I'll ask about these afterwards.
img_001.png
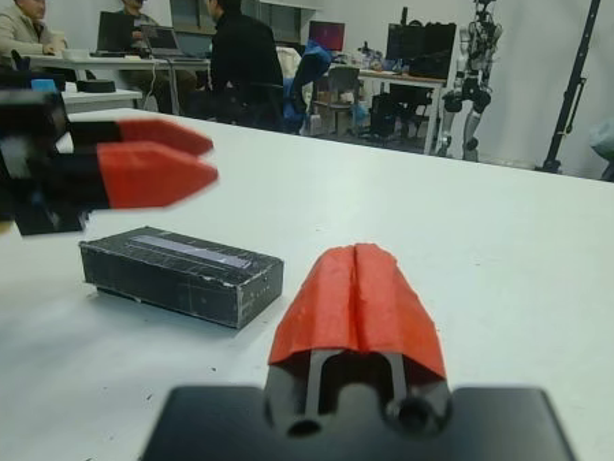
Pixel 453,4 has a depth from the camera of 10 ft.
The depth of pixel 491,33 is 7 ft.
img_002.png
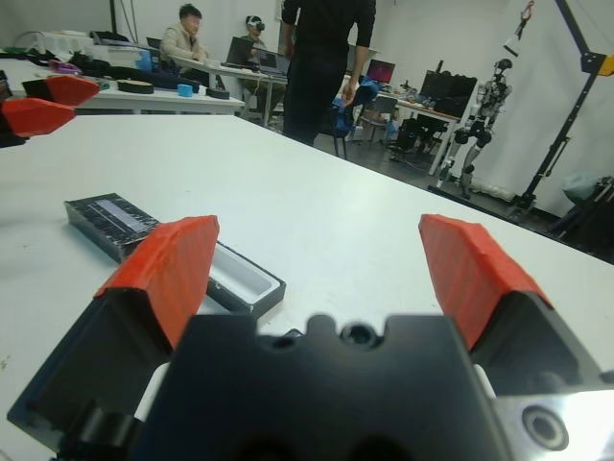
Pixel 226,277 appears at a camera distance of 1 ft.
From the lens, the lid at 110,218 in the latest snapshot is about 1 ft away.
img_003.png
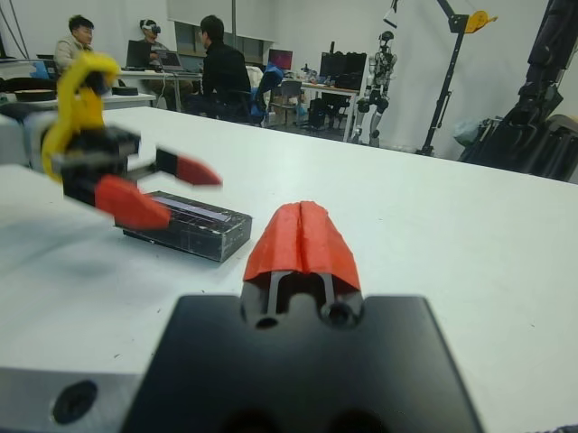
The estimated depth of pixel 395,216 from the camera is 1 ft.
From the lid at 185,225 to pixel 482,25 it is 10 ft.
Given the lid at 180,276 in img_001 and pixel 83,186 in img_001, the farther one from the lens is the lid at 180,276 in img_001.
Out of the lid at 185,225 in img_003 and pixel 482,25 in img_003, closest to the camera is the lid at 185,225 in img_003.
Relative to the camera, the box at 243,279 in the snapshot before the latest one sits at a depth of 1 ft.
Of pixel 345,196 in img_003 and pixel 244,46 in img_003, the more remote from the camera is pixel 244,46 in img_003.
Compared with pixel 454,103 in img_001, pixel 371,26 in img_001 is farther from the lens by 3 ft.
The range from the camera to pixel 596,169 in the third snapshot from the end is 8 ft.
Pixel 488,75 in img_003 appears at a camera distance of 8 ft.
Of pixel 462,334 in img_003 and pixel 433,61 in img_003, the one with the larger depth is pixel 433,61 in img_003.
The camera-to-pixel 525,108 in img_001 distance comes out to 9 ft.
